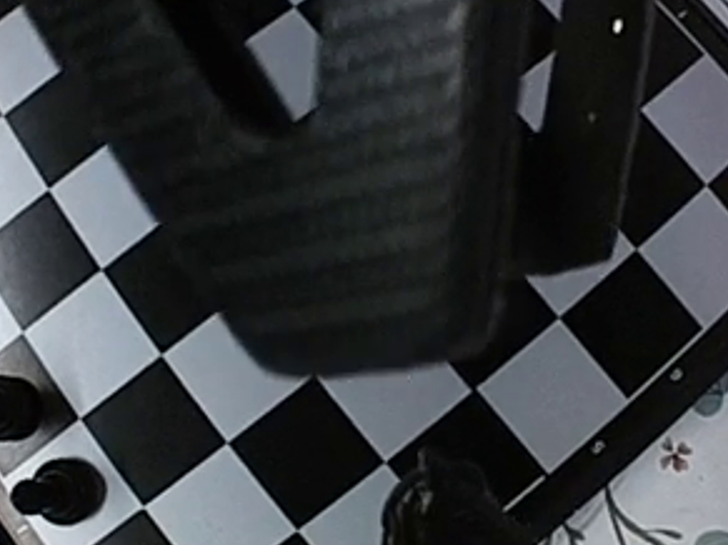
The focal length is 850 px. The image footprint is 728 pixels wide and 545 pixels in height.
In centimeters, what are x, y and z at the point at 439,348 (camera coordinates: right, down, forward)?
(0.4, 0.4, 4.8)

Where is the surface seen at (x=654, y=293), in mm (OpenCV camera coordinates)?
(85, 7, 242)

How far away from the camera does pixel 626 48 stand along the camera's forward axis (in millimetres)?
86

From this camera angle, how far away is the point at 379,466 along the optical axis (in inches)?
9.27

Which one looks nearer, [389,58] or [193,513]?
[389,58]

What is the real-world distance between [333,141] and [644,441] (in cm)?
21.4

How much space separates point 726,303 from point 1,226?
22.3 cm

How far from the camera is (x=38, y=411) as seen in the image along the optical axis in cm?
23.9

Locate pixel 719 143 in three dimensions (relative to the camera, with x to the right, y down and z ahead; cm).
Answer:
(11.1, -3.9, 24.9)

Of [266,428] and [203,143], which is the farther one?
[266,428]

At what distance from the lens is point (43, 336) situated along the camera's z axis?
24.3 cm

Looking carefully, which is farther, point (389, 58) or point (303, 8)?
point (303, 8)

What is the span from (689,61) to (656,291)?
0.250ft

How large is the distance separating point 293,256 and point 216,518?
20.1 cm

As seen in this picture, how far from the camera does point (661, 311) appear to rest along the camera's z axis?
241 mm

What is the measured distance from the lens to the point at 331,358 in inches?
2.00

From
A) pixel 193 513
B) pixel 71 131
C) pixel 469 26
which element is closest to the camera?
pixel 469 26

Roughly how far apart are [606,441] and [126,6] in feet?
0.70

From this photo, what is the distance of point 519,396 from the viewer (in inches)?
9.37

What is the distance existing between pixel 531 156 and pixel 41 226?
7.71 inches

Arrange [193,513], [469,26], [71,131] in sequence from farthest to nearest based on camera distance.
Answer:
[71,131] > [193,513] > [469,26]

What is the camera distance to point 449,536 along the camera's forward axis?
90mm

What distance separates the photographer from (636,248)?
244 mm
